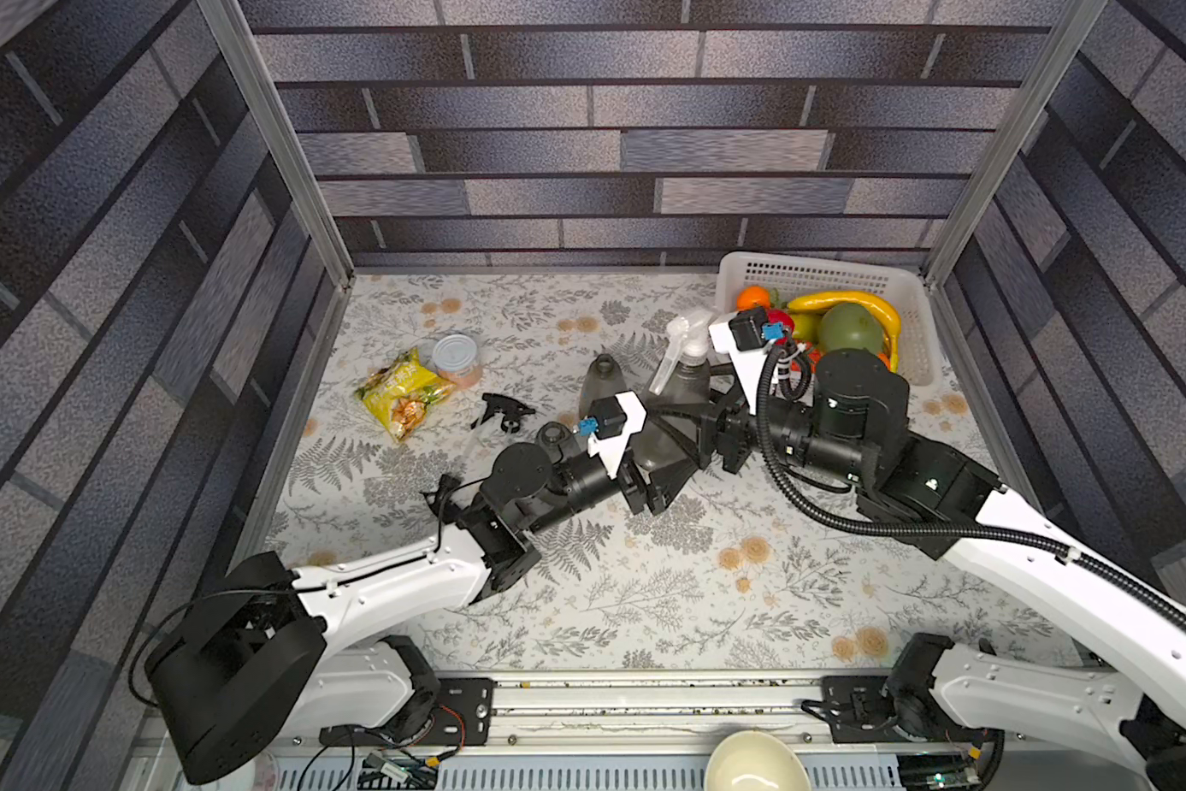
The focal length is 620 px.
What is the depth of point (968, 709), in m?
0.611
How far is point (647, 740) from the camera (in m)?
0.751
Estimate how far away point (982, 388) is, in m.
1.117
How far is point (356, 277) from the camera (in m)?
1.241
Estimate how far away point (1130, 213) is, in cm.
80.4
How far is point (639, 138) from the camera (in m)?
1.059
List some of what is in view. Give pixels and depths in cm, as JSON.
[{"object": "black spray nozzle", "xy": [494, 404], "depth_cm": 102.6}, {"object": "yellow snack packet", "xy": [400, 393], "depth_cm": 100.6}, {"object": "pink tin can", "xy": [454, 357], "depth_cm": 102.9}, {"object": "aluminium base rail", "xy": [792, 707], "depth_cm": 77.1}, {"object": "cream bowl", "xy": [756, 782], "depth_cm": 70.4}, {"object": "yellow banana", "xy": [890, 321], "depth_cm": 104.6}]
